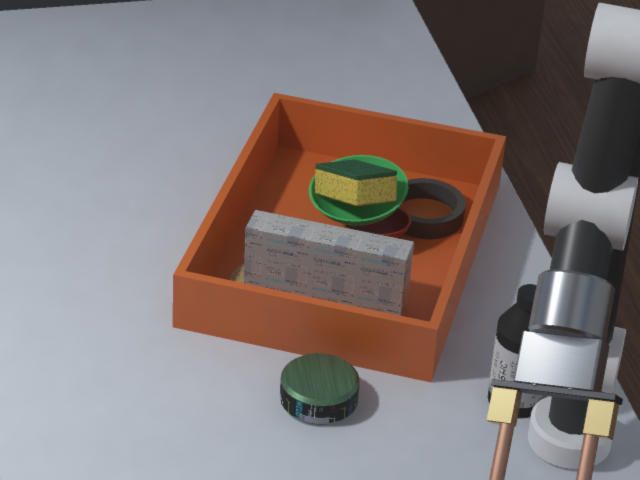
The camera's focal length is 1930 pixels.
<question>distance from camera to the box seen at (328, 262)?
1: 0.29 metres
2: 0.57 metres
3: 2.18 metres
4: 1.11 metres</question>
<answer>3</answer>
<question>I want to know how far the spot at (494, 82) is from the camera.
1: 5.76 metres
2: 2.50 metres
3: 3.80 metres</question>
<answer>3</answer>
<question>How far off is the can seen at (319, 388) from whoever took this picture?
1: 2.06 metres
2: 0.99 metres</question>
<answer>1</answer>
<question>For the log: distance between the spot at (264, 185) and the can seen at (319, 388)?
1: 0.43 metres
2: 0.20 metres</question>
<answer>1</answer>
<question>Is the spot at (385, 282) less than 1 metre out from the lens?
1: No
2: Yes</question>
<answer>1</answer>
